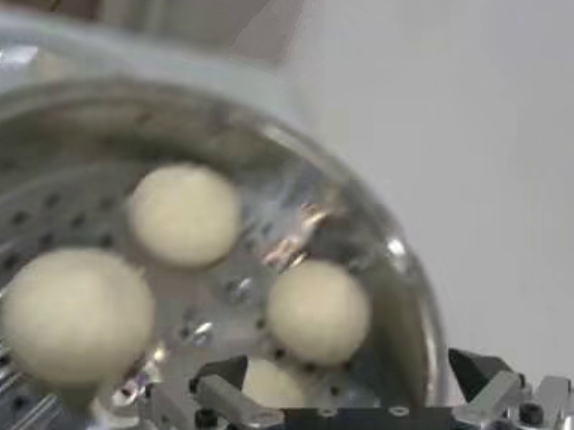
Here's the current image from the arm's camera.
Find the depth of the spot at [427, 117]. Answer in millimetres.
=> Approximately 597 millimetres.
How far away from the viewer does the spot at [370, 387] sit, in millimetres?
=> Approximately 336 millimetres.
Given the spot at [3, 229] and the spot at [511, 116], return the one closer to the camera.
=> The spot at [3, 229].
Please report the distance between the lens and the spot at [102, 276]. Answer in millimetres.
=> Approximately 264 millimetres.
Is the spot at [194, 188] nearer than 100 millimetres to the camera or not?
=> No.
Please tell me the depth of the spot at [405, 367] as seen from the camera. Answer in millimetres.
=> Approximately 323 millimetres.
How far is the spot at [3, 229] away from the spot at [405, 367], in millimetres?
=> Approximately 269 millimetres.
